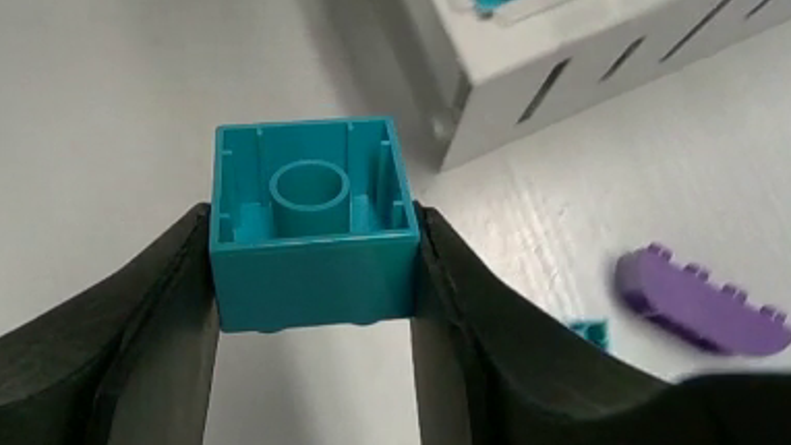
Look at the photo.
Input: Suppose the purple lego at <671, 294> gets flicked horizontally so it leaves the picture as soon as possible. Does it go right or left?
Output: right
Input: If depth keying removed only the more distant of the teal lego at <313, 218> and the purple lego at <671, 294>, would the purple lego at <671, 294> disappear from the picture?
Output: yes
Input: A helper must lay a rope straight from the camera to one object. Which requires the longest rope, the purple lego at <671, 294> or the teal lego at <313, 218>?
Output: the purple lego
Input: Shifting the teal lego at <313, 218> which way, right or left in the camera view, would widen the horizontal gap between it and the purple lego at <671, 294>?
Output: left
